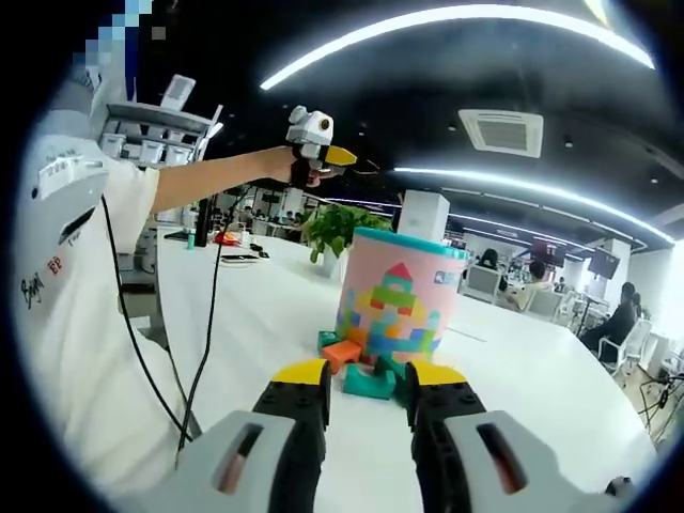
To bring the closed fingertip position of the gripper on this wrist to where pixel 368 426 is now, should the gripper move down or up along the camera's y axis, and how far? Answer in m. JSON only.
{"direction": "down", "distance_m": 0.121}

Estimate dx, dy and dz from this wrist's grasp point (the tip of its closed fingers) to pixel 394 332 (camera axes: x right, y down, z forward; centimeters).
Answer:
(4.0, 5.0, 18.2)

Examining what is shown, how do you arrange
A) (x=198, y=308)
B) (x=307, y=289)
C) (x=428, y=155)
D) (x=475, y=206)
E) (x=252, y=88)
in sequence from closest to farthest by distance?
(x=198, y=308) < (x=307, y=289) < (x=252, y=88) < (x=428, y=155) < (x=475, y=206)

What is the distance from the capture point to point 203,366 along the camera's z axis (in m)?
0.205

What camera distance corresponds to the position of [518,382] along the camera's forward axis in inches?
11.52

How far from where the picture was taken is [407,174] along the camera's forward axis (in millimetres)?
4770

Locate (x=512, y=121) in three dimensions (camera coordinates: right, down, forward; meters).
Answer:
(1.579, -1.437, 1.571)

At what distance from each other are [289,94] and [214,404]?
3.548 metres

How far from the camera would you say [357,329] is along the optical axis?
330 mm

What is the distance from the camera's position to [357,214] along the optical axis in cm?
80.6

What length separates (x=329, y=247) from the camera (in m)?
0.857

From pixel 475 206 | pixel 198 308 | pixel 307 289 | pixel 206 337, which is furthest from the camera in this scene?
pixel 475 206

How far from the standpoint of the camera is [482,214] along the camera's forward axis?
527.7cm

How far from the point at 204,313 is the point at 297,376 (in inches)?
14.03

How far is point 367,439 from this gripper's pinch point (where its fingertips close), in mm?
130

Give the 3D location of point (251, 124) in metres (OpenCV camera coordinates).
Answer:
(-2.127, -2.680, 3.445)

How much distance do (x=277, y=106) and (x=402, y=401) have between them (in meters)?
3.930

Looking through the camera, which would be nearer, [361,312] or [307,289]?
[361,312]

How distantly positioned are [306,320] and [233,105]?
4122 mm

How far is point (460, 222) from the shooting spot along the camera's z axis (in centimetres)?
558.6

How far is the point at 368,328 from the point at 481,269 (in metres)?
2.581

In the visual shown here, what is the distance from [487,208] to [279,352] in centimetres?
609.8

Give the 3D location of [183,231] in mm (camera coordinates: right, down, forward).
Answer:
(-1070, -176, 1041)

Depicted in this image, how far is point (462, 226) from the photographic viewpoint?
18.220 ft

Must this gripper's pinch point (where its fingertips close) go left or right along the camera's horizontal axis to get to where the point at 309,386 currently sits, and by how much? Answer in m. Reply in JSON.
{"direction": "left", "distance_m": 0.032}

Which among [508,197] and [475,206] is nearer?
[508,197]

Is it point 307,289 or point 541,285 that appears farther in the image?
point 541,285
